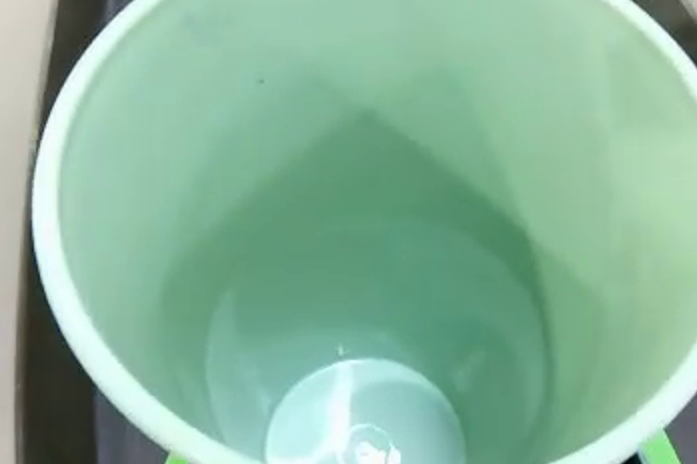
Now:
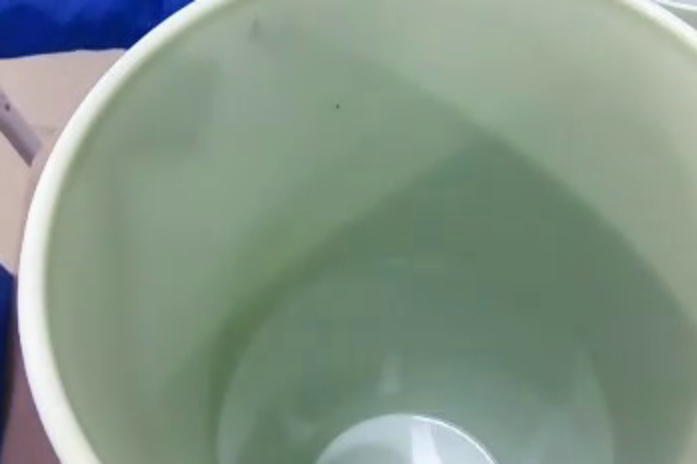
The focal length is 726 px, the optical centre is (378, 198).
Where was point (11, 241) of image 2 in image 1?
out of view
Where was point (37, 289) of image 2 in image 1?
on the gripper
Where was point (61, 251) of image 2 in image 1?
on the gripper
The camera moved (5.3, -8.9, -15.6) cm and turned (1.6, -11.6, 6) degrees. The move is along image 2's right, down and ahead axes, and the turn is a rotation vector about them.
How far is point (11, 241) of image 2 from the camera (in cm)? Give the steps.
In image 1: out of view, so can't triangulate
Estimated depth ≈ 182.9 cm
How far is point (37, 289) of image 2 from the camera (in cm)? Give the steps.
In image 1: it moves with the camera, so can't triangulate
Estimated depth ≈ 7.4 cm
